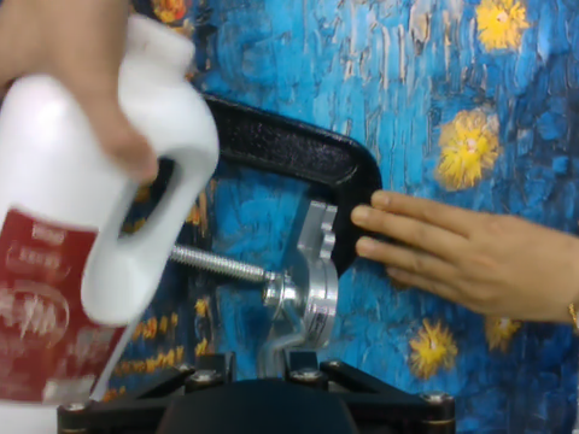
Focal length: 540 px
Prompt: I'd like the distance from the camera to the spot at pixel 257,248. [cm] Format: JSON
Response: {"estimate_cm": 44.5}

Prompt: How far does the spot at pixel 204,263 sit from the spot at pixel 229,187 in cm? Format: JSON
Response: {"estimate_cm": 6.3}

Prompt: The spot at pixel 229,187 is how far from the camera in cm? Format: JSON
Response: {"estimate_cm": 42.6}

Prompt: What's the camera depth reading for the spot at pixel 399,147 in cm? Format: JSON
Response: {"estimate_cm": 44.5}

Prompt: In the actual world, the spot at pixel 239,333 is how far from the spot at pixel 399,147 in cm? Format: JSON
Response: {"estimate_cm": 20.4}

